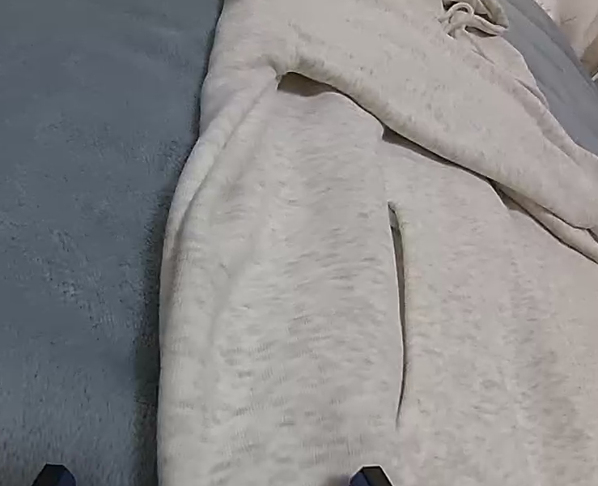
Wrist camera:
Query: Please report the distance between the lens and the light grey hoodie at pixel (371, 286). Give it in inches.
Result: Estimated at 7in.
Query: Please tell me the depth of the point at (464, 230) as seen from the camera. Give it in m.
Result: Approximately 0.27m.
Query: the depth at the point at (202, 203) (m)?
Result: I'd say 0.17m.
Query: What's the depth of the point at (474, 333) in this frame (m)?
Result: The depth is 0.21m.
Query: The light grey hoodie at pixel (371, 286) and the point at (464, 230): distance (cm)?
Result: That's roughly 12cm.
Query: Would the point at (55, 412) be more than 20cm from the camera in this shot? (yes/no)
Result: no
